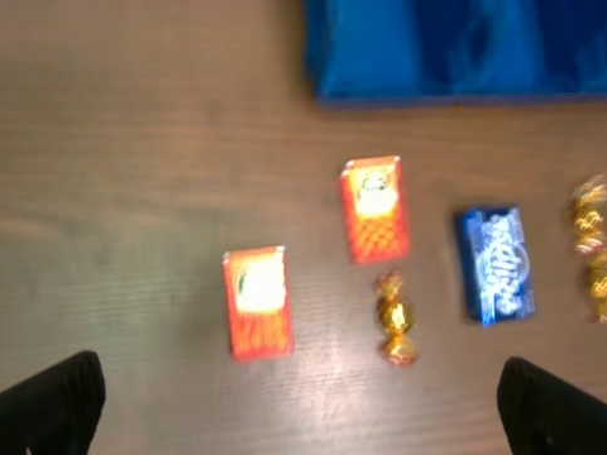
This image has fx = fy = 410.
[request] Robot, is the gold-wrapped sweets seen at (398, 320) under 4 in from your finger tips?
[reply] No
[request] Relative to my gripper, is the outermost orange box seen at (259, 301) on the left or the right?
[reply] Left
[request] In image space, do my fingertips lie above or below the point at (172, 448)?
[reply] Above
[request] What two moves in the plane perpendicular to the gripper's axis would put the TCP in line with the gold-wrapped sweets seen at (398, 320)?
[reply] Right by 2.4 in, down by 3.9 in
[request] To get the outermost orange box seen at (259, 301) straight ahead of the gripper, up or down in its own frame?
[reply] Down
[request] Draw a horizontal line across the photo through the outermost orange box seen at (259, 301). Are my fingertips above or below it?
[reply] Below
